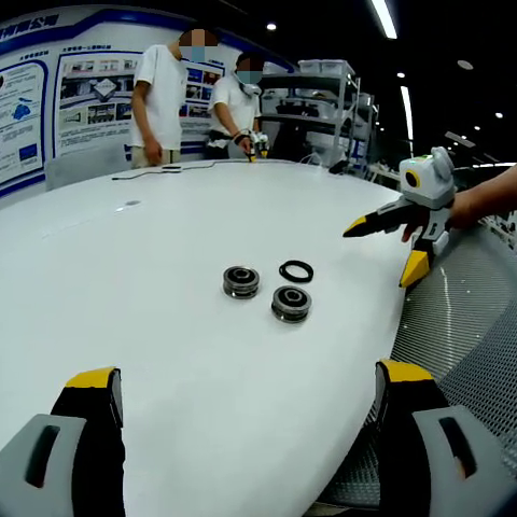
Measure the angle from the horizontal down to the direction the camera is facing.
about 30°

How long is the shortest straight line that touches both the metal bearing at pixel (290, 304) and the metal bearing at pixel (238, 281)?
about 2.3 cm

